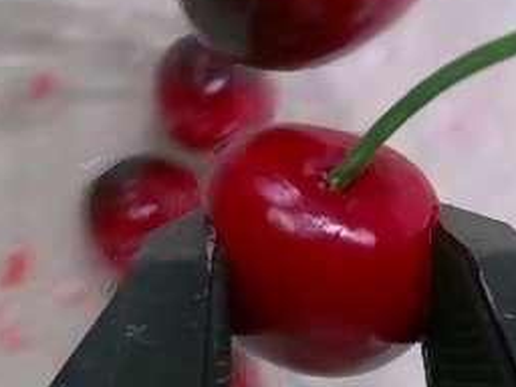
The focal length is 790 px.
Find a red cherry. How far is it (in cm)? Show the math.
Position in the image: (329, 265)
Edges: (302, 368), (329, 130)
Size in pixels = √((329 − 302)² + (368 − 130)²) = 240 px
Physical size ≈ 2.7 cm
Depth = focal length × physical size ÷ size in pixels = 790 × 2.7 ÷ 240 = 8.9 cm
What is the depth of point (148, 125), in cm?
19.5
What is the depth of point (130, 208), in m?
0.178
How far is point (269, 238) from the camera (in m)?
0.084
